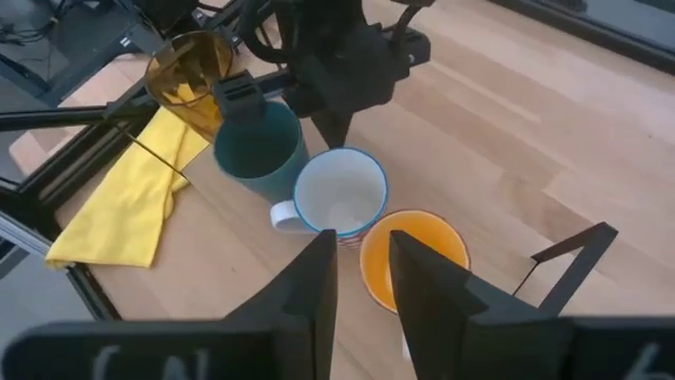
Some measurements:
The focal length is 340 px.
<question>Which direction, left or right in the image, do you nudge the dark green cup to move it nearer the orange mug at <425, 226>?</question>
<answer>right</answer>
<question>If a cloth is pulled across the picture starting from the left edge, which gets covered first: the dark green cup or the orange mug at <425, 226>?</question>
<answer>the dark green cup</answer>
